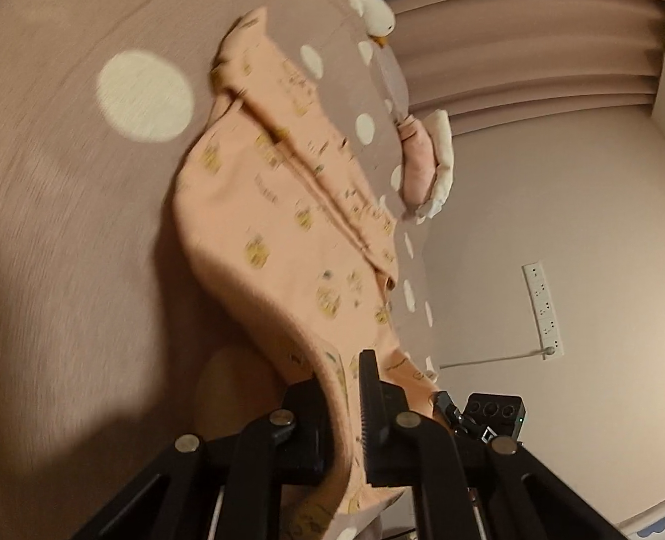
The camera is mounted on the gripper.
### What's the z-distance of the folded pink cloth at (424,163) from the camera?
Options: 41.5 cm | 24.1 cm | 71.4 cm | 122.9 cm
71.4 cm

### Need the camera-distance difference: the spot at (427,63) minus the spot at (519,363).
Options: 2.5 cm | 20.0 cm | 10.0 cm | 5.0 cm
20.0 cm

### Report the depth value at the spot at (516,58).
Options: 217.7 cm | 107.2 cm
107.2 cm

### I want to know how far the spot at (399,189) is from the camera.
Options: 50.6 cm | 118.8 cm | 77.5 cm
77.5 cm

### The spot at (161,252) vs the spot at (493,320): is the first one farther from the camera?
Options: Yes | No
No

